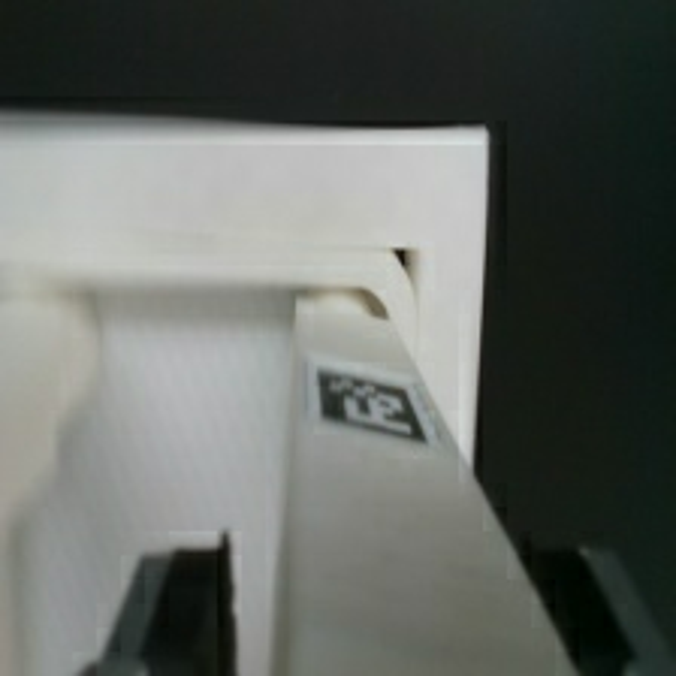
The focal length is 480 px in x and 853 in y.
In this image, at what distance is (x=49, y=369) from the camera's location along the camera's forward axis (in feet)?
0.50

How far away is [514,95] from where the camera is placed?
6.81 inches

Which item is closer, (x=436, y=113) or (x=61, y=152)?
(x=61, y=152)

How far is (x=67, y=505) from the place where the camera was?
184mm

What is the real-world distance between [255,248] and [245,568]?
0.263 ft

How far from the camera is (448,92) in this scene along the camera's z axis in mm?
172

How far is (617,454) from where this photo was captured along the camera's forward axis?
0.628 ft

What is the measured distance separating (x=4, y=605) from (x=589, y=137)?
23.4 cm

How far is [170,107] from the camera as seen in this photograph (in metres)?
0.17

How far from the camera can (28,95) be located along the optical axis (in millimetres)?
166

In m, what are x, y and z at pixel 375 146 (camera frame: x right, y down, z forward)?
(0.010, -0.032, 0.147)

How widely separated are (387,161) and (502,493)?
3.69 inches

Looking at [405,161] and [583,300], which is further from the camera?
[583,300]

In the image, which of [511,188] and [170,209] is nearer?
[170,209]

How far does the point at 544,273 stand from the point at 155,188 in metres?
0.14

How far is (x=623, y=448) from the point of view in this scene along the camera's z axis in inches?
7.52

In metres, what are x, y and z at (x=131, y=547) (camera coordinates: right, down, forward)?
(-0.083, 0.047, 0.187)

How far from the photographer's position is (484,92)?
17.3 cm

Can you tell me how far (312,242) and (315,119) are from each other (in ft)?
0.11

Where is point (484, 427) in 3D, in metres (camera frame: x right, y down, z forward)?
(0.056, 0.021, 0.188)

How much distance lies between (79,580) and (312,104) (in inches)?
5.43
